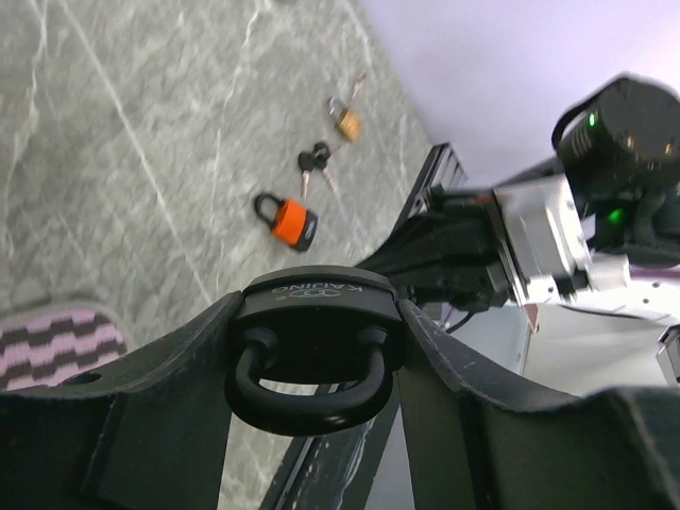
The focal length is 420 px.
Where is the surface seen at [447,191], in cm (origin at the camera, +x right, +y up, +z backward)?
(8.4, 5.1, -32.1)

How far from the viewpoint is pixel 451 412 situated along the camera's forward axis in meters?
0.07

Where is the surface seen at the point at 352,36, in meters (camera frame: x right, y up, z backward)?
(0.019, 0.304, -0.568)

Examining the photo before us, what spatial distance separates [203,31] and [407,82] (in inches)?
15.90

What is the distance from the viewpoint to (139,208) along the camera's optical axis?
1.084 feet

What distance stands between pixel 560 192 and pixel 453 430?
7.55 inches

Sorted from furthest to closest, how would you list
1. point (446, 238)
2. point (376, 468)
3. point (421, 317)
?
point (376, 468), point (446, 238), point (421, 317)

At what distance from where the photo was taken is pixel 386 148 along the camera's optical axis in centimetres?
60.9

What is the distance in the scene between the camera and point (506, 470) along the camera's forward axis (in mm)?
56

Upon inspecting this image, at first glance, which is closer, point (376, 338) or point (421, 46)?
point (376, 338)

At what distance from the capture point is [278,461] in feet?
1.37

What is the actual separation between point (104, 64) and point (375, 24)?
45.6 cm

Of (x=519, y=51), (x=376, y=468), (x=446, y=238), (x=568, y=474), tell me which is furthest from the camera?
(x=519, y=51)

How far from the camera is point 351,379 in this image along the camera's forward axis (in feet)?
0.43

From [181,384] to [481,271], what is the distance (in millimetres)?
228

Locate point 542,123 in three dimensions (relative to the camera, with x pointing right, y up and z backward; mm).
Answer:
(326, 214, -660)

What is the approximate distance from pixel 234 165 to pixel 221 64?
0.323 ft

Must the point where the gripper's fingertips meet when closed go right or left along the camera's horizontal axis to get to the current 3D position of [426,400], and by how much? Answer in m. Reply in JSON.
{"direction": "right", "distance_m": 0.026}

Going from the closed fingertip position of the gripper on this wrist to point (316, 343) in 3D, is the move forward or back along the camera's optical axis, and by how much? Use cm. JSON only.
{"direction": "back", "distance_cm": 2.4}

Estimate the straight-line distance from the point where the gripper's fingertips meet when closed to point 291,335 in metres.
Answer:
0.03

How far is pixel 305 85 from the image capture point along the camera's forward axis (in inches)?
19.26

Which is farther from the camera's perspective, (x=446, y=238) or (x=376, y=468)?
(x=376, y=468)

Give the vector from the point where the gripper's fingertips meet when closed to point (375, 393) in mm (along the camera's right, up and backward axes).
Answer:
(15, -16, 45)

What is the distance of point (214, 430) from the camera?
0.11 metres

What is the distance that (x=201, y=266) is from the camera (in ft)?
1.21

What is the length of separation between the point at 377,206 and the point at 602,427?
552 millimetres

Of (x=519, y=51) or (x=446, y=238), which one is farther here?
(x=519, y=51)
